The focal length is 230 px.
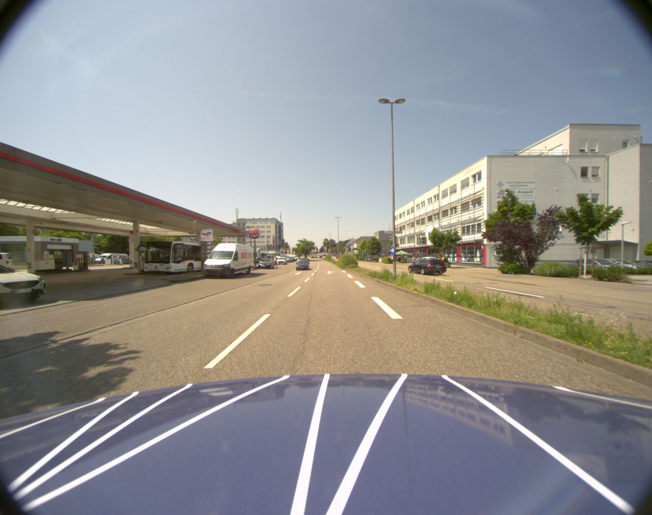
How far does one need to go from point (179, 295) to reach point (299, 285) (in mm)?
6219

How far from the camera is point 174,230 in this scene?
31.2 meters

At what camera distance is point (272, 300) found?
9.31 meters

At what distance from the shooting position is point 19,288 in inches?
290

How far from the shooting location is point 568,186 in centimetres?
2920

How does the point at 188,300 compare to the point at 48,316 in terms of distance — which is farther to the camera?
the point at 188,300

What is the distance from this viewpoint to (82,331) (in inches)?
218

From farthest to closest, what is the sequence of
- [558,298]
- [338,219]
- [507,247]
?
[338,219]
[507,247]
[558,298]

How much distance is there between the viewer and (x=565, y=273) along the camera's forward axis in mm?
14981

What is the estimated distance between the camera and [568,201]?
29278mm

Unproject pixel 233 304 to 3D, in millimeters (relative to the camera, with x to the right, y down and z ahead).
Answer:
(-3570, 1669, 8671)

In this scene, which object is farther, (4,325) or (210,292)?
(210,292)

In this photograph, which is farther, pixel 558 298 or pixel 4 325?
pixel 558 298

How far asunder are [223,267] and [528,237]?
2220 centimetres

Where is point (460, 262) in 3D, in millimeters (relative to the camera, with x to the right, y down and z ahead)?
(20282, 399, 34935)

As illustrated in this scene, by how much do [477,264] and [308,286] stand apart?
2794 centimetres

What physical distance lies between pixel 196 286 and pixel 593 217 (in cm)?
2363

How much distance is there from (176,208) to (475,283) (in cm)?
2277

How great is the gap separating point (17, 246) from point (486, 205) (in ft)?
237

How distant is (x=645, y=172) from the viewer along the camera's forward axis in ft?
86.2

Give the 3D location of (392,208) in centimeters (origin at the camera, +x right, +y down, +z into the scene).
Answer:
(361, -287, 1270)

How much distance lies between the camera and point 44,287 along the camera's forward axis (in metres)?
8.16

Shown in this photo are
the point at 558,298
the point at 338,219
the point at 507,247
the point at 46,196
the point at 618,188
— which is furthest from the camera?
the point at 338,219
